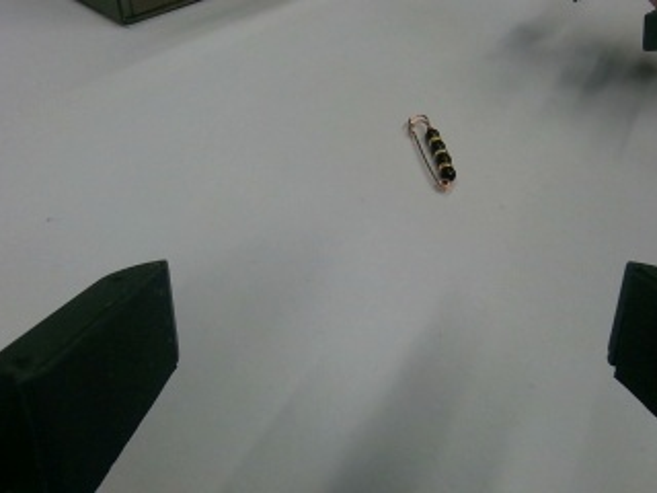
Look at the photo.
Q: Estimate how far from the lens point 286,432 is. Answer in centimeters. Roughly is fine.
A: 14
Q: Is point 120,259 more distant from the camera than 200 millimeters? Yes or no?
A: No.
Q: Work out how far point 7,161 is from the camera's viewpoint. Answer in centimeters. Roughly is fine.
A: 19
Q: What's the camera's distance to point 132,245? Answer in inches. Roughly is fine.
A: 7
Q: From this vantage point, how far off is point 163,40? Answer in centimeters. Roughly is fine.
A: 26
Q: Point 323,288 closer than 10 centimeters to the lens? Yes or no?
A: No.
